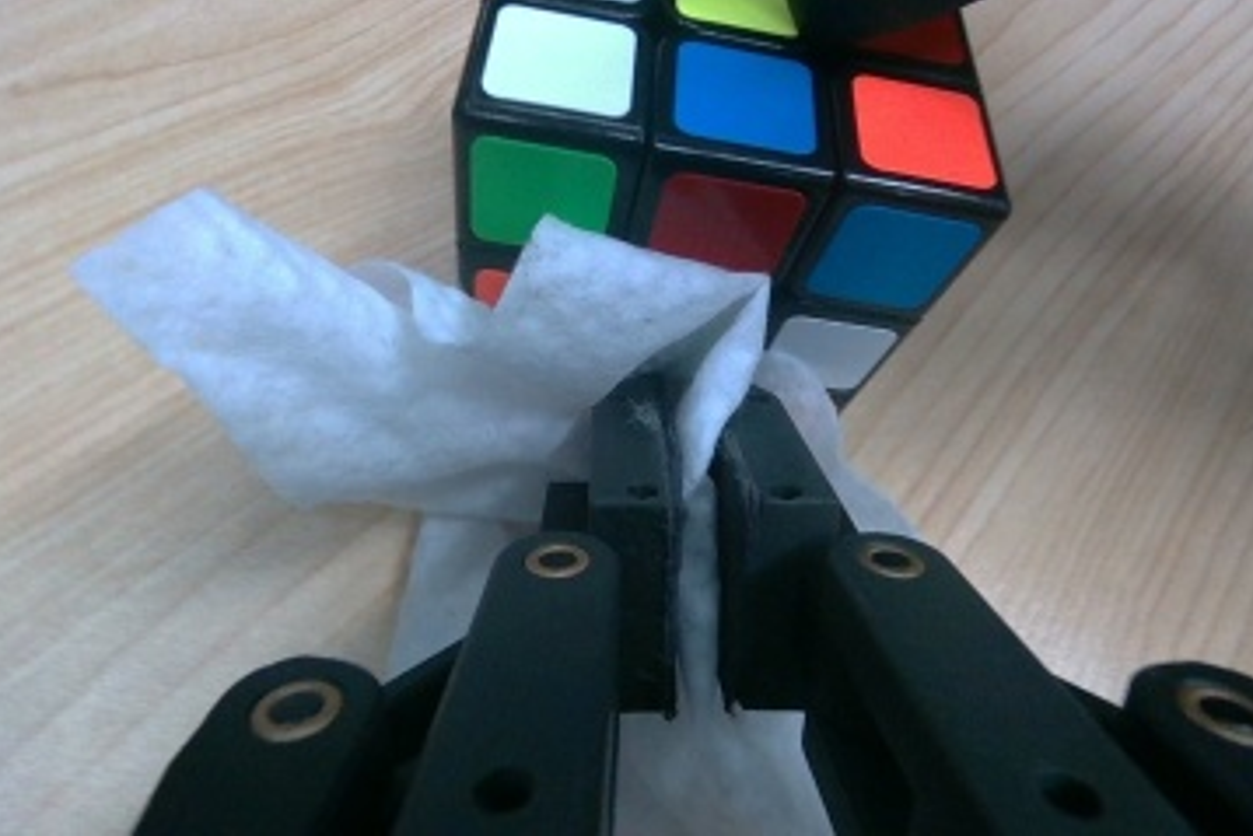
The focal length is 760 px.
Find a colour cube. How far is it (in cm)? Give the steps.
Pixel: (761, 148)
Edges: (460, 199), (1006, 199)
Size in pixels = 1006 − 460 = 546 px
Actual size ≈ 5.8 cm
Depth = focal length × actual size ÷ size in pixels = 760 × 5.8 ÷ 546 = 8.1 cm
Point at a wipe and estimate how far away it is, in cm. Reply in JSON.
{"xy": [400, 397], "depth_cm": 8.9}
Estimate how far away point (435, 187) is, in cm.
13.9
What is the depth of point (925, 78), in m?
0.08
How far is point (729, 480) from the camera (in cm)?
7.4
